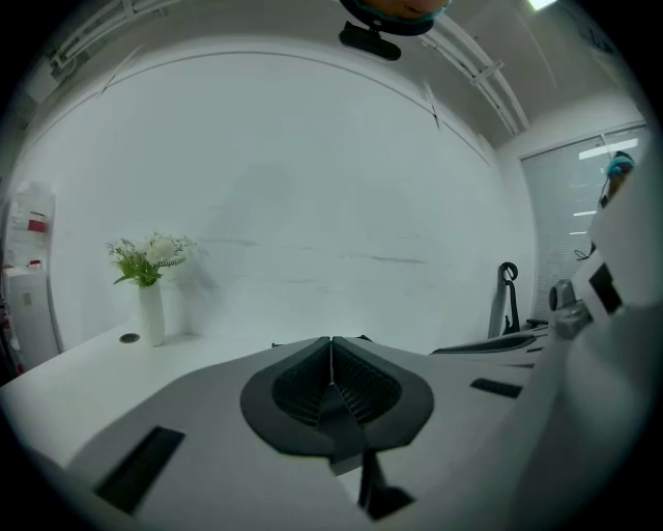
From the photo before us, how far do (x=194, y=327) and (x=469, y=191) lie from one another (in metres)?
1.493

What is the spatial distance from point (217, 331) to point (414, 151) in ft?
3.459

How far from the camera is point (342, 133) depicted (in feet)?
1.582

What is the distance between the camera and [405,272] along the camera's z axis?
1.861 feet

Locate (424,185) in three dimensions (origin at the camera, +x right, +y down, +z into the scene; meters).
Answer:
(0.423, -0.363, 0.604)

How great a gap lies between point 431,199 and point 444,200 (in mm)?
118

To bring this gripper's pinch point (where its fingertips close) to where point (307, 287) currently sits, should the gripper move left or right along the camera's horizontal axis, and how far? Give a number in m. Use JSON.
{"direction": "left", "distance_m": 0.078}

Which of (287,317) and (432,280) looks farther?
(432,280)

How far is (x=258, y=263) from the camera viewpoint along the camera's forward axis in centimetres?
41.3

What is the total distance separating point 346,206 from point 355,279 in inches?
9.40

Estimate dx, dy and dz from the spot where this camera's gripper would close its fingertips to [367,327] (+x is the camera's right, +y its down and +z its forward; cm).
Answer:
(12.0, 16.6, 41.3)

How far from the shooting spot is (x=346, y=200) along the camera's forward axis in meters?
0.489

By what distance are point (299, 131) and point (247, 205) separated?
322 millimetres

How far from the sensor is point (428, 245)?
1.988 feet

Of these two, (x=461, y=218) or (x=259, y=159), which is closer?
(x=259, y=159)

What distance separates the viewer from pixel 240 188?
0.390m

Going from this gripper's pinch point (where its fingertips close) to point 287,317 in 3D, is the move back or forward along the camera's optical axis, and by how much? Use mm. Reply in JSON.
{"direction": "forward", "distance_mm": 331}

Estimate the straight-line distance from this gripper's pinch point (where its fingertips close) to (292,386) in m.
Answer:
0.056

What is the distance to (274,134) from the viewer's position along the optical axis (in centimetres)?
41.0

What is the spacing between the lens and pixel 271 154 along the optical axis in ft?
1.353

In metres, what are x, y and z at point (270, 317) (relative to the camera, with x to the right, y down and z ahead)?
(-0.174, 0.154, 0.426)

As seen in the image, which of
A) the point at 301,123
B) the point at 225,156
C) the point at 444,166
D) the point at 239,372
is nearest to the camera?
the point at 239,372

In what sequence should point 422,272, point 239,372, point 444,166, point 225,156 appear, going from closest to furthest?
point 239,372 → point 225,156 → point 422,272 → point 444,166

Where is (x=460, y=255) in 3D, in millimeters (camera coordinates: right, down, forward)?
(688, -50, 693)

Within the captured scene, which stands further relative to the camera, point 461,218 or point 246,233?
point 461,218

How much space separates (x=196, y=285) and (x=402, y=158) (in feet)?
2.916

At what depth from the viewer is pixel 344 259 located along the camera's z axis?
19.31 inches
